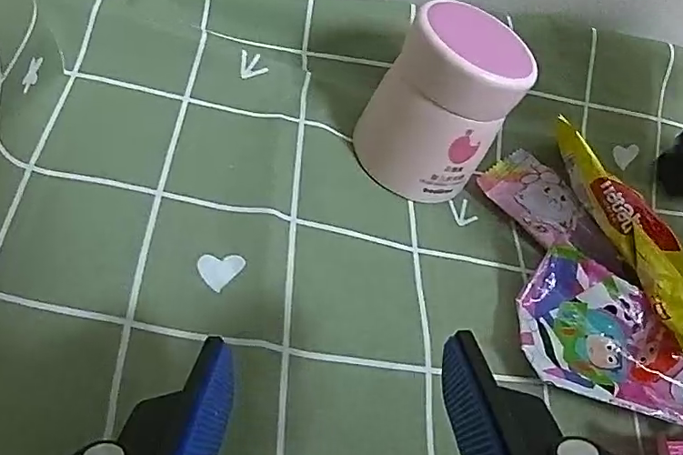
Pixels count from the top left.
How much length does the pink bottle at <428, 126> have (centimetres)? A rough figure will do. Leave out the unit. 8
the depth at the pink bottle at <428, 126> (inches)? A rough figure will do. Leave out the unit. 8
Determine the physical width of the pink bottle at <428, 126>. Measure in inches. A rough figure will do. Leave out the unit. 2
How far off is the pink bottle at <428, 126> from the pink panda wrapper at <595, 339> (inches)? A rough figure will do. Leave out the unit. 4
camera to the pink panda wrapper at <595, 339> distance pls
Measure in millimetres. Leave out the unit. 214
